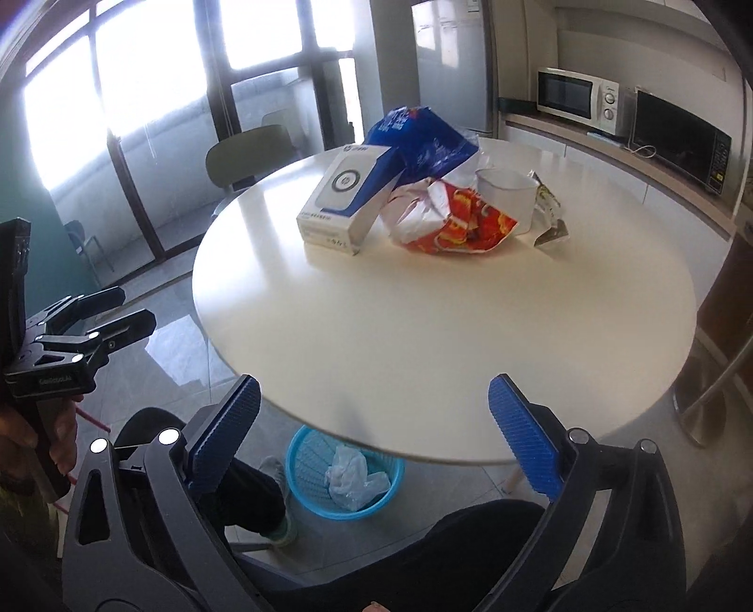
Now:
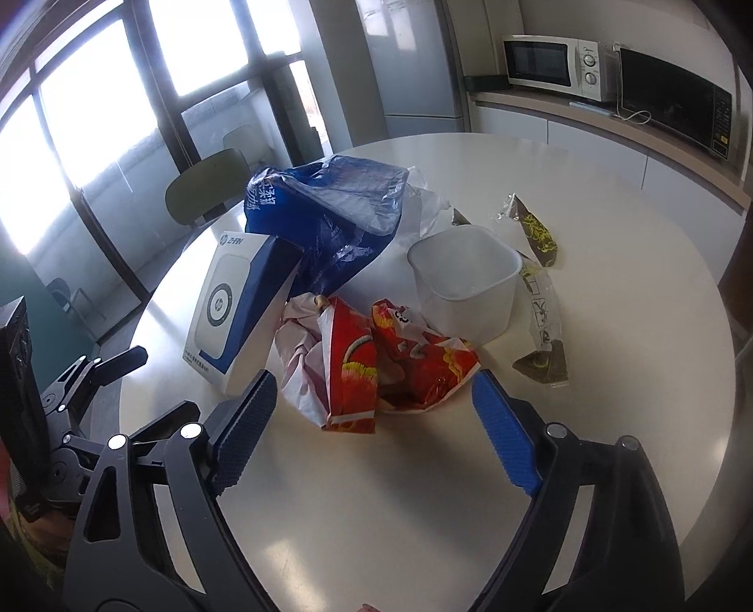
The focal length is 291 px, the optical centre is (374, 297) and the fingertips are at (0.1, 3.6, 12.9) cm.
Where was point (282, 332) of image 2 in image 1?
[389, 206]
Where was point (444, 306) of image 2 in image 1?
[498, 194]
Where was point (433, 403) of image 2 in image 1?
[489, 248]
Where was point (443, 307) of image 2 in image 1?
[497, 195]
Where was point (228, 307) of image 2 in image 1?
[355, 181]
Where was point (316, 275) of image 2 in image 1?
[418, 175]
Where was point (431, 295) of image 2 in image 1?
[490, 188]
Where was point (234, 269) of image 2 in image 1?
[361, 162]
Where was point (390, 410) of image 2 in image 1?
[465, 249]
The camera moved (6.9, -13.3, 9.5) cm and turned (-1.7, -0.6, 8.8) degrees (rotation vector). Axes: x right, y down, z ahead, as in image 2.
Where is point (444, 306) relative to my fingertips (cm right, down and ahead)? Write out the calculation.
In image 1: (498, 194)
Lens distortion: too large to triangulate
Estimated depth ≈ 16.0 cm
Right of the camera = (x - centre x) · depth / focal length = (444 - 374) · 16.0 / 291 = 3.8 cm
Down from the camera = (y - centre y) · depth / focal length = (306 - 297) · 16.0 / 291 = 0.5 cm
Offset = (right, down, depth) - fingertips = (3.8, 0.5, 16.0) - (0.1, 3.6, 12.9) = (3.7, -3.1, 3.1) cm
Would closing now pinch that exact spot? no
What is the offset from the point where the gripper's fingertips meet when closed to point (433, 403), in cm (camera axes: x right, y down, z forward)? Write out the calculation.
In image 1: (489, 248)
Lens distortion: too large to triangulate
Estimated depth ≈ 15.6 cm
Right of the camera ≈ 3.4 cm
Down from the camera ≈ 6.0 cm
Offset = (right, down, depth) - fingertips = (3.4, 6.0, 15.6) - (0.1, 3.6, 12.9) = (3.3, 2.4, 2.7) cm
Would closing now pinch that exact spot? no
